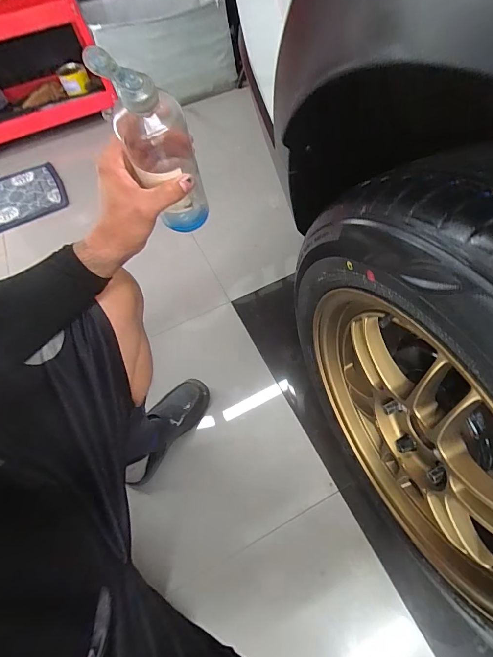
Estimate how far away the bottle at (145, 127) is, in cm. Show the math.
Opposite edges: (95, 45), (187, 233)
Real span ≈ 22.5 cm
Apparent span = √((187 − 95)² + (233 − 45)²) = 209 px
Focal length ≈ 350 px
Distance from the camera = focal length × real span / apparent span = 350 × 22.5 / 209 = 37.7 cm
